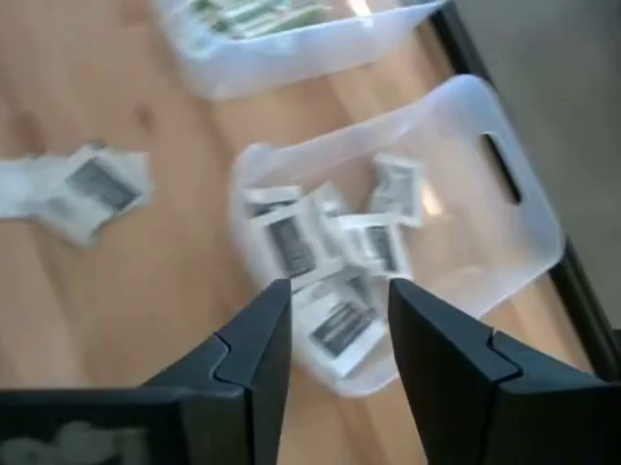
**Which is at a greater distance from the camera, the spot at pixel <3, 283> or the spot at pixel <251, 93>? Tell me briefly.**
The spot at pixel <251, 93> is the more distant one.

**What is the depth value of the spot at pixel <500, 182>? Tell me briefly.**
Depth: 312 millimetres.

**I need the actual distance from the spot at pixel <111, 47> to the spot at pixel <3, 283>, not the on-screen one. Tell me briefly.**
About 164 millimetres.

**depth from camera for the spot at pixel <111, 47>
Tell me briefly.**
Looks like 278 millimetres.

